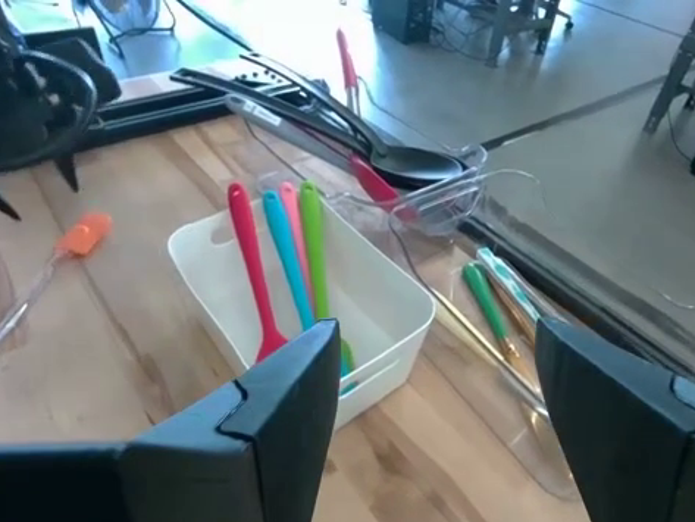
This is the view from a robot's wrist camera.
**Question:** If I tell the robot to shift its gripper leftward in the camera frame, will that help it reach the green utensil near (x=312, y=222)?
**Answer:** yes

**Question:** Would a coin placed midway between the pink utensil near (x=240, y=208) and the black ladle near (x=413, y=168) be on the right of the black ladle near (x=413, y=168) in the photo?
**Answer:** no

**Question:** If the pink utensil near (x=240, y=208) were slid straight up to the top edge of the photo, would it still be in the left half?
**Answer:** yes

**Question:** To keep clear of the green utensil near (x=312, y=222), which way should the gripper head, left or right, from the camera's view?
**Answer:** right

